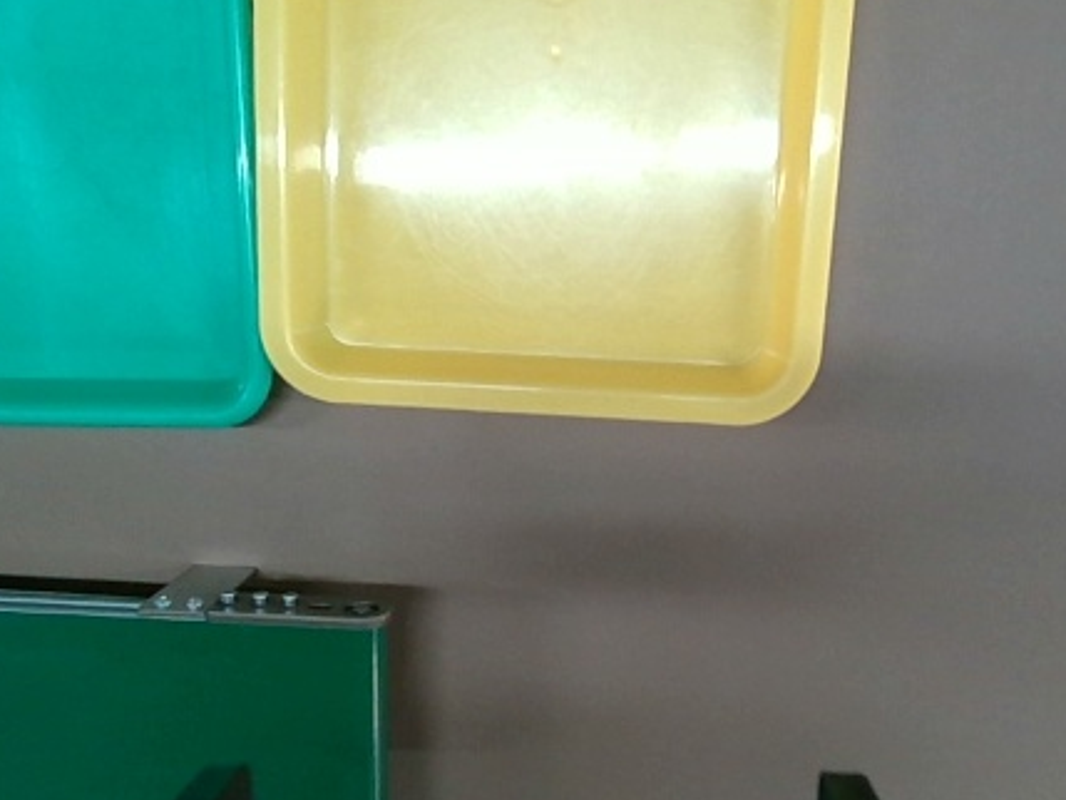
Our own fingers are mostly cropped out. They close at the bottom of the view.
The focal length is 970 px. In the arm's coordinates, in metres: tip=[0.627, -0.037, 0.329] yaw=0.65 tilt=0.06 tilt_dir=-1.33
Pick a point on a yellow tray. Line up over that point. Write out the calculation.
Yellow tray: at (552, 381)
Where the gripper would land: (595, 453)
Gap right in the picture ≈ -0.019 m
Gap up in the picture ≈ 0.040 m
Picture right, in the arm's axes = (cos(yaw), sin(yaw)) = (cos(0.65), sin(0.65)) = (0.796, 0.605)
Picture up, in the arm's axes = (-sin(yaw), cos(yaw)) = (-0.605, 0.796)
Move = gap right × picture right + gap up × picture up = -0.019 × (0.796, 0.605) + 0.040 × (-0.605, 0.796) = (-0.039, 0.020) m
Goal = tip + move = (0.627, -0.037) + (-0.039, 0.020) = (0.588, -0.017) m
Length of the move = √((-0.039)² + 0.020²) = 0.044 m
Lined up to begin with (within 0.02 m)? 0.044 ≥ 0.02, so no
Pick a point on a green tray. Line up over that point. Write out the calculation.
Green tray: at (31, 406)
Where the gripper would land: (595, 453)
Gap right in the picture ≈ -0.275 m
Gap up in the picture ≈ 0.031 m
Picture right, in the arm's axes = (cos(yaw), sin(yaw)) = (cos(0.65), sin(0.65)) = (0.796, 0.605)
Picture up, in the arm's axes = (-sin(yaw), cos(yaw)) = (-0.605, 0.796)
Move = gap right × picture right + gap up × picture up = -0.275 × (0.796, 0.605) + 0.031 × (-0.605, 0.796) = (-0.238, -0.142) m
Goal = tip + move = (0.627, -0.037) + (-0.238, -0.142) = (0.389, -0.179) m
Length of the move = √((-0.238)² + (-0.142)²) = 0.277 m
Lined up to begin with (within 0.02 m)? 0.277 ≥ 0.02, so no
